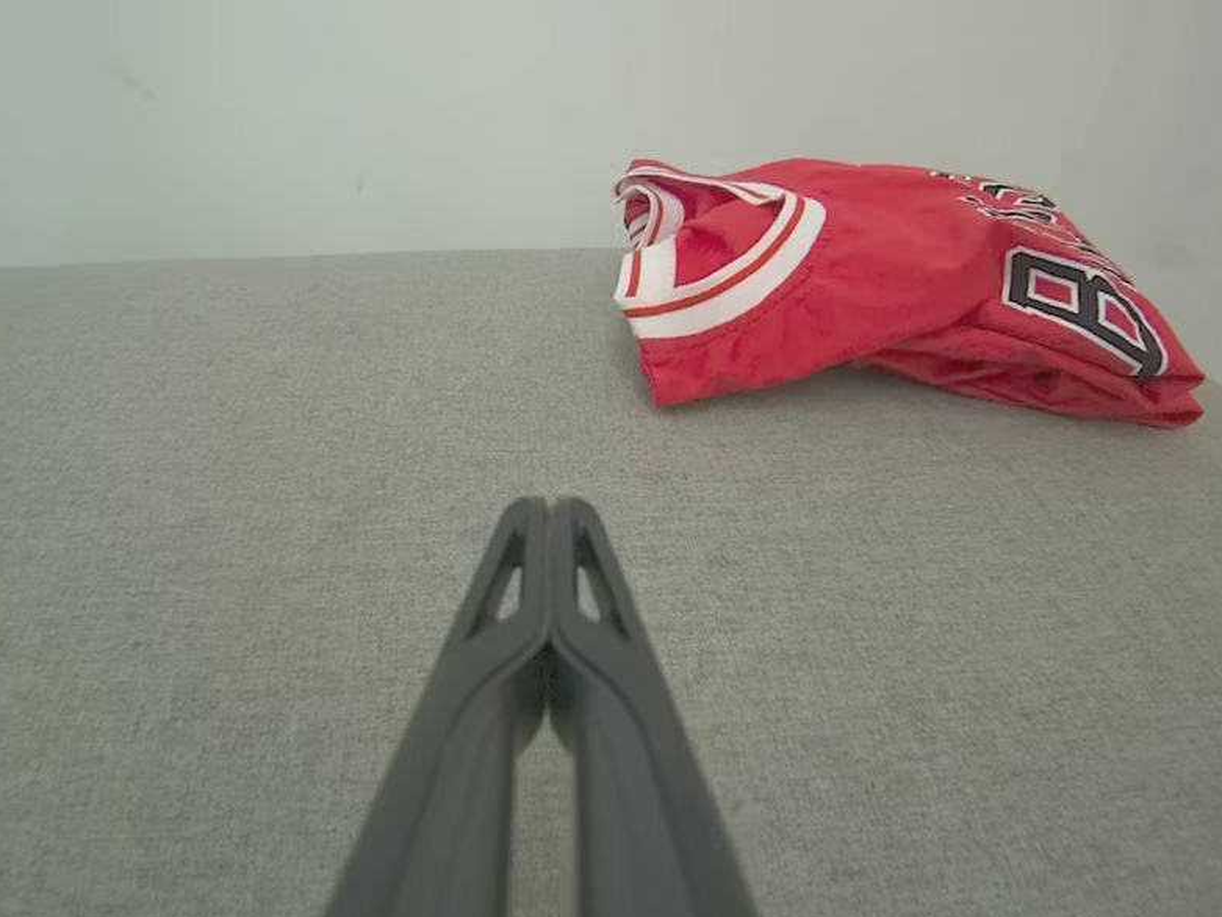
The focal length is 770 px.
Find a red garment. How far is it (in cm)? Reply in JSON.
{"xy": [889, 279], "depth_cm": 27.1}
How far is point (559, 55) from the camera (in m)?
0.567
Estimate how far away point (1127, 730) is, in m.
0.184
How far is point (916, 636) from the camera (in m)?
0.205
